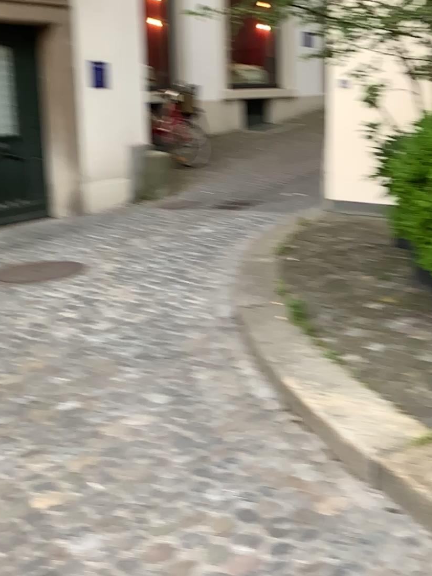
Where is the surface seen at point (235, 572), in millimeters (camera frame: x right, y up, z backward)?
(60, -842, -2545)

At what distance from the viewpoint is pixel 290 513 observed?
2.86 metres

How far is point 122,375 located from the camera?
4144 mm

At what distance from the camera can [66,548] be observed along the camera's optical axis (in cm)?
269

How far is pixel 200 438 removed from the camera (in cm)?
345

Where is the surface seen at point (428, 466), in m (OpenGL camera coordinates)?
(0.74, -0.61, -2.92)

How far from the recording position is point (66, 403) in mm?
3818

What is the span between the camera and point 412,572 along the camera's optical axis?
2537 mm

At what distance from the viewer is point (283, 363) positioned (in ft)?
13.3

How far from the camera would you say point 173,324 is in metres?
4.91

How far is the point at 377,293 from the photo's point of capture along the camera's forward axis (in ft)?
15.9

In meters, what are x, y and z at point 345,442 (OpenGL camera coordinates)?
(0.50, -0.60, -3.27)
